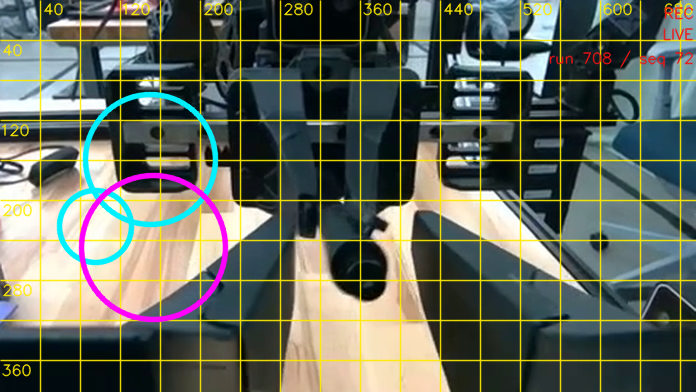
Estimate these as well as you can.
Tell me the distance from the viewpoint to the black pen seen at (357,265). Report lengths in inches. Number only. 4.2
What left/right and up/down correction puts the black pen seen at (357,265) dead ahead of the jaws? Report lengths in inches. 0.0 left, 0.2 down
